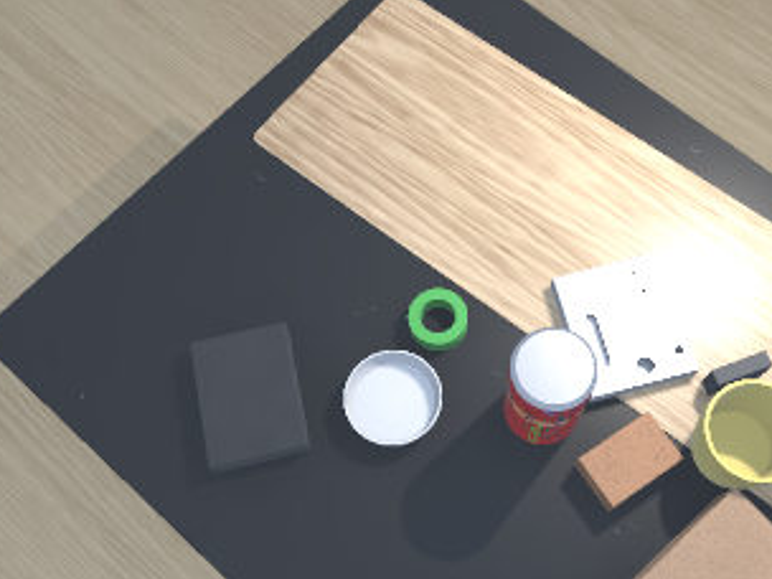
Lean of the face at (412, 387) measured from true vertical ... 89 deg
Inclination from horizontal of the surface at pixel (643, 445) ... 0 deg
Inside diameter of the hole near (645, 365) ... 0.017 m
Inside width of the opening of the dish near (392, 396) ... 0.081 m
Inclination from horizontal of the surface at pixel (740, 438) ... 0 deg
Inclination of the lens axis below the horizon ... 66 deg
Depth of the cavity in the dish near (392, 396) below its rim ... 0.016 m
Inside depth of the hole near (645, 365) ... 0.012 m
